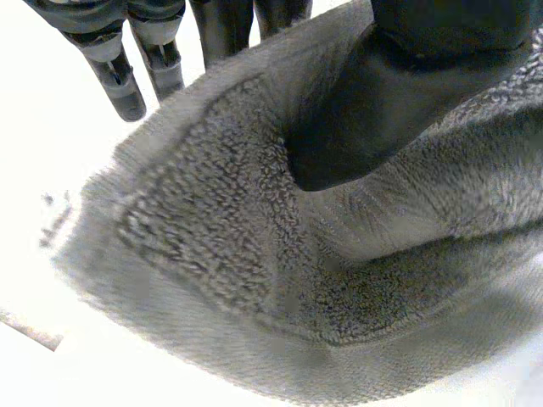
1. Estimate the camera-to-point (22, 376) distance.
The camera is 45.3 cm from point (22, 376).
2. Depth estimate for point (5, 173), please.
Roughly 49.2 cm from the viewpoint.
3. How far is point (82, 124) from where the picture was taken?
It's 51.6 cm away.
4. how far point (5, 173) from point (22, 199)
I'd say 4.4 cm.
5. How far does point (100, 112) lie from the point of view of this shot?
52.3 cm.
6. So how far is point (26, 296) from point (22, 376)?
Roughly 12.7 cm in a straight line.
